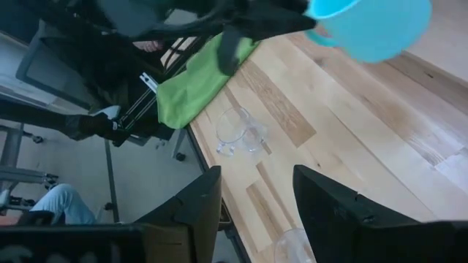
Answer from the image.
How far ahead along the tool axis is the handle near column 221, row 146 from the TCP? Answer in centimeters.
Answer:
39.4 cm from the fingertips.
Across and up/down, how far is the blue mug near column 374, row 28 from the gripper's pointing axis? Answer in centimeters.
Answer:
Go 11.8 cm right and 7.0 cm up.
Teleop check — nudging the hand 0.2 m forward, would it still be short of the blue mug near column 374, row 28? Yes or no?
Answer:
no
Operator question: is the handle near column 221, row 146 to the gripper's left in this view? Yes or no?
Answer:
yes
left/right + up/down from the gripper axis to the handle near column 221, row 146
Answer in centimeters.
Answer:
Move 3.9 cm left and 16.1 cm down.
